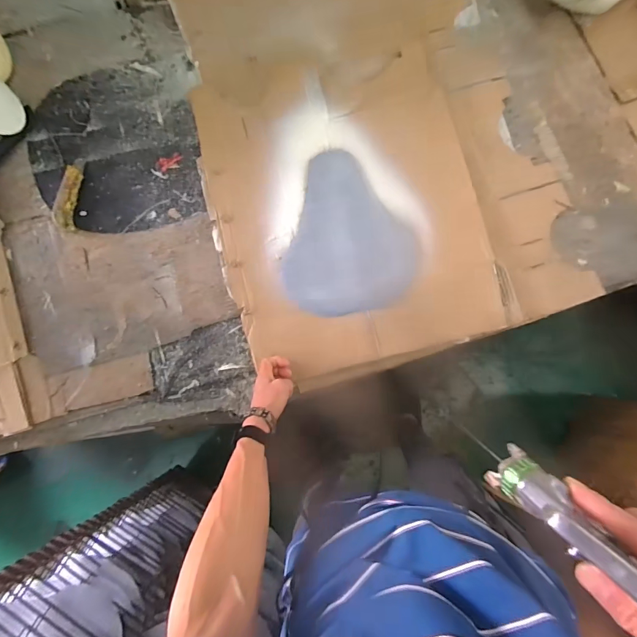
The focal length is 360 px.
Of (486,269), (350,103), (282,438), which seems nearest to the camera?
(486,269)

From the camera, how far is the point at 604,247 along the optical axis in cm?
69.8

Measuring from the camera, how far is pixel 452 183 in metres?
0.670

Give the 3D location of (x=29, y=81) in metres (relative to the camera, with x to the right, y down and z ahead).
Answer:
(-0.598, -0.491, 0.732)

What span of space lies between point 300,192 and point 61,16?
630mm

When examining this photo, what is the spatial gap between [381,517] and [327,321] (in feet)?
1.142

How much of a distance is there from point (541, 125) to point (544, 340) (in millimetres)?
968

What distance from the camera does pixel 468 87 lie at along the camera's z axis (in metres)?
0.710

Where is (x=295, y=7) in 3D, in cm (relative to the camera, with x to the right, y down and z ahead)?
(-4.6, -62.3, 69.4)

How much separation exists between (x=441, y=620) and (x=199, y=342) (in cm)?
54.5

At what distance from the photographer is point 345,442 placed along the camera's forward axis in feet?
4.521

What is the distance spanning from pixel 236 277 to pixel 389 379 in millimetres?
889

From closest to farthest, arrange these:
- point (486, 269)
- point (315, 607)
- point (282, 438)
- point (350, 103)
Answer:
point (315, 607)
point (486, 269)
point (350, 103)
point (282, 438)

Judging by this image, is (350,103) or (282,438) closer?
(350,103)

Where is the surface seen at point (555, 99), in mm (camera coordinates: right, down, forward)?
(504, -467, 742)

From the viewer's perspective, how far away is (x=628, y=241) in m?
0.705

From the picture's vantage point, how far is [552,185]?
2.249 feet

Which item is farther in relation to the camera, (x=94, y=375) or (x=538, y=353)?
(x=538, y=353)

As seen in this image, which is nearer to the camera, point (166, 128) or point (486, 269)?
point (486, 269)

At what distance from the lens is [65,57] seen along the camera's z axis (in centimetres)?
75.0

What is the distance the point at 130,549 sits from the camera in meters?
0.893

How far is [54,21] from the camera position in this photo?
73.4cm

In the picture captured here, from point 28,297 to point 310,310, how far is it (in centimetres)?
53.8
